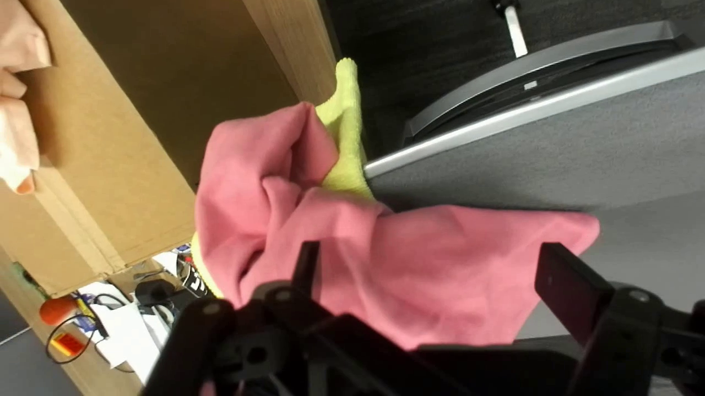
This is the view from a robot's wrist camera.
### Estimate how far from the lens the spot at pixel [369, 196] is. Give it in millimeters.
The depth is 214 mm.

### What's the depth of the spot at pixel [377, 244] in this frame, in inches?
Depth: 6.8 in.

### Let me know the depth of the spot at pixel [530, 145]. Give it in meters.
Roughly 0.181 m from the viewpoint.

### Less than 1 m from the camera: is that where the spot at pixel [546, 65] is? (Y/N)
Y.

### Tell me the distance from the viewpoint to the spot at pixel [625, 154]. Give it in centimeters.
About 17.3 cm.

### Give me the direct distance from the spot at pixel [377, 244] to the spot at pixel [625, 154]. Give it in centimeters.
~11.3 cm

